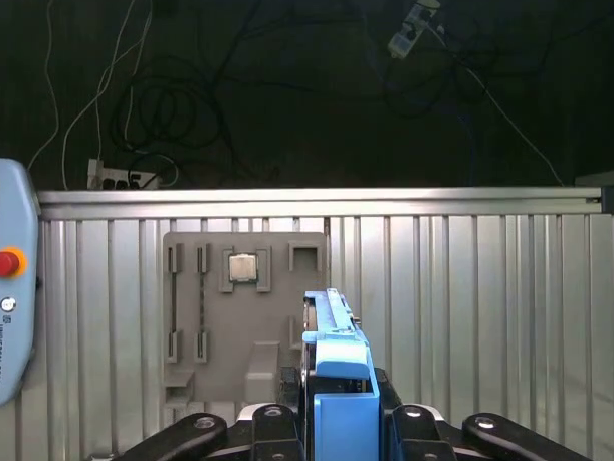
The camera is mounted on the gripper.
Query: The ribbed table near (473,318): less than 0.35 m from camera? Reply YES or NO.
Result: NO
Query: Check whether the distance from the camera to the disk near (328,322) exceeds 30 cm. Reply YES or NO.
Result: NO
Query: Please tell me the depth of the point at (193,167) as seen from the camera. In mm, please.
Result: It's roughly 1355 mm from the lens.
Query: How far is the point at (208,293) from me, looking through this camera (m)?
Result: The depth is 0.506 m.
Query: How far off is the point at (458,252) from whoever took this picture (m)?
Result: The camera is 0.532 m from the point at (458,252).
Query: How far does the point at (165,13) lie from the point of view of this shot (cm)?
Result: I'd say 135.0 cm.
